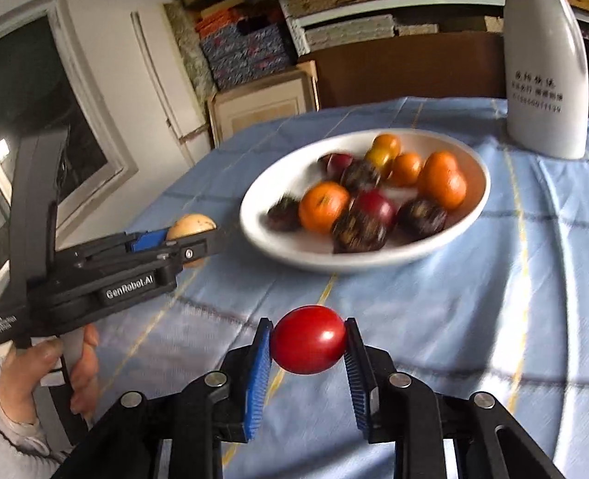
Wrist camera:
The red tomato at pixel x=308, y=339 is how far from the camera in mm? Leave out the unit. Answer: 103
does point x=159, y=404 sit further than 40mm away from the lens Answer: yes
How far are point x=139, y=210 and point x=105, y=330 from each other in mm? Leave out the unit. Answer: 1131
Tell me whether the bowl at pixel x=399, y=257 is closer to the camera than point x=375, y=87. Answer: yes
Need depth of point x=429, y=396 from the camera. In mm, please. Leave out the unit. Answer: 64
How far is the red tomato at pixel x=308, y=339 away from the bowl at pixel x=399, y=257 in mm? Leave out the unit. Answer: 103
